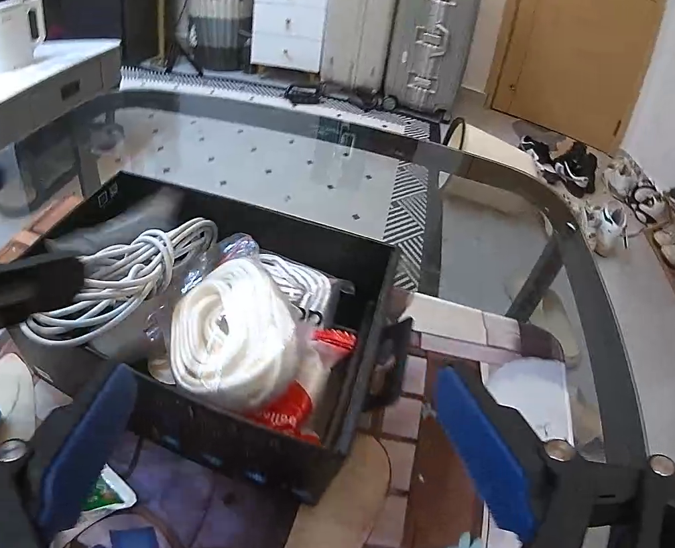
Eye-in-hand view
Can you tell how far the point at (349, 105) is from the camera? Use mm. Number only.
1728
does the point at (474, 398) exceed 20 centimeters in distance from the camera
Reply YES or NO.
NO
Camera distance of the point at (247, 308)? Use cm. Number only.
16.0
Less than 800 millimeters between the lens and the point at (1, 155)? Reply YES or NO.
YES
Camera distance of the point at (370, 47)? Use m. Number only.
1.617
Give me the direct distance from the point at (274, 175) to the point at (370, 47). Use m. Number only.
1.495
